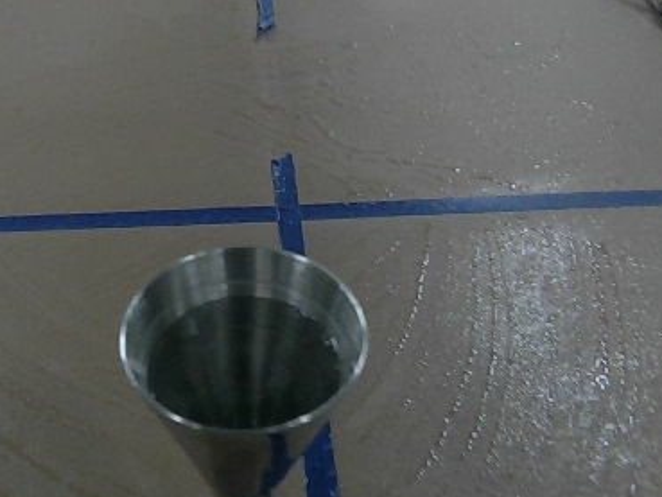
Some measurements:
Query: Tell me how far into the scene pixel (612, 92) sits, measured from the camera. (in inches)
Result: 17.5 in
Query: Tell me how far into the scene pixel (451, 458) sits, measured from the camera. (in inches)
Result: 10.9 in
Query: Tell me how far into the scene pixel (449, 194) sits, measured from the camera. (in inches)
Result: 14.9 in
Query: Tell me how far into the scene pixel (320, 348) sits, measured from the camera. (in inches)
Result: 6.9 in
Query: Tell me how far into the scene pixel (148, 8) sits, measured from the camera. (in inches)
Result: 19.2 in
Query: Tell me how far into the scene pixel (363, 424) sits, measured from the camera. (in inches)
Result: 11.2 in
